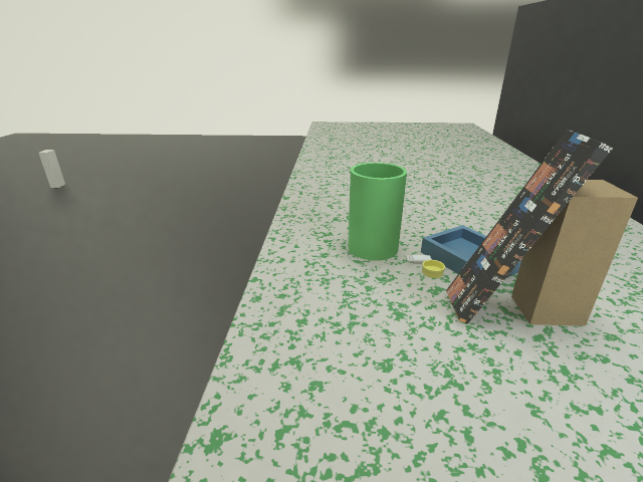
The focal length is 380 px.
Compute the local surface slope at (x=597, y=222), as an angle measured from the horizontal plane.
90 degrees

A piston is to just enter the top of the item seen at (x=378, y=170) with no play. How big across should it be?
7 cm

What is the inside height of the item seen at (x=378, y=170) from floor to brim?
13 cm

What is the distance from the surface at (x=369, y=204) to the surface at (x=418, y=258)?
11 cm

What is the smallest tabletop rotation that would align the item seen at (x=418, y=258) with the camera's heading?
88 degrees

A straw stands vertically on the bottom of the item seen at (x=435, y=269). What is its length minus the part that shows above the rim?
1 cm

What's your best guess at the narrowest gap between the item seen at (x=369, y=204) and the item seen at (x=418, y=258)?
2 cm

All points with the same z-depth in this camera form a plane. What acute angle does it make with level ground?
63 degrees

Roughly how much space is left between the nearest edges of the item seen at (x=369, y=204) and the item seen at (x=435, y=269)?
5 cm

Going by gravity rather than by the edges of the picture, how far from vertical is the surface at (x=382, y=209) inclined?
0 degrees

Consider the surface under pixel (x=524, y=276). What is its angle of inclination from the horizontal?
90 degrees

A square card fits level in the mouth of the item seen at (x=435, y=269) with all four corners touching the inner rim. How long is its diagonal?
3 cm

